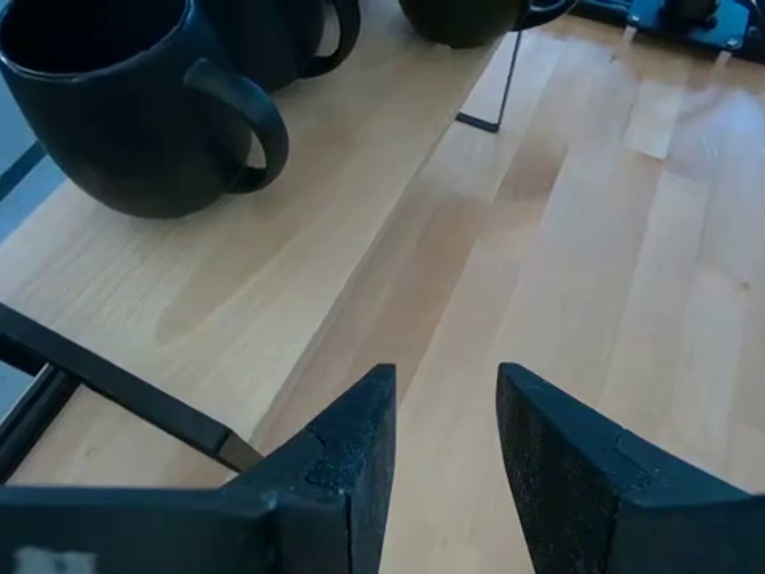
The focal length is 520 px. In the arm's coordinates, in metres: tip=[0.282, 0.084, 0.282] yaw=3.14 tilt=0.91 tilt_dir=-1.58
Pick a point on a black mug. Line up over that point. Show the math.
Black mug: pixel (142, 109)
Where the gripper would land: (409, 544)
Gap right in the image ≈ -0.117 m
Gap up in the image ≈ 0.139 m
Image right, in the arm's axes = (cos(yaw), sin(yaw)) = (cos(3.14), sin(3.14)) = (-1.000, 0.002)
Image up, in the arm's axes = (-sin(yaw), cos(yaw)) = (-0.002, -1.000)
Move = gap right × image right + gap up × image up = -0.117 × (-1.000, 0.002) + 0.139 × (-0.002, -1.000) = (0.117, -0.139) m
New position = tip + move = (0.282, 0.084) + (0.117, -0.139) = (0.399, -0.055) m
Distance to move = √(0.117² + (-0.139)²) = 0.182 m
Already lined up (within 0.02 m)? 0.182 ≥ 0.02, so no
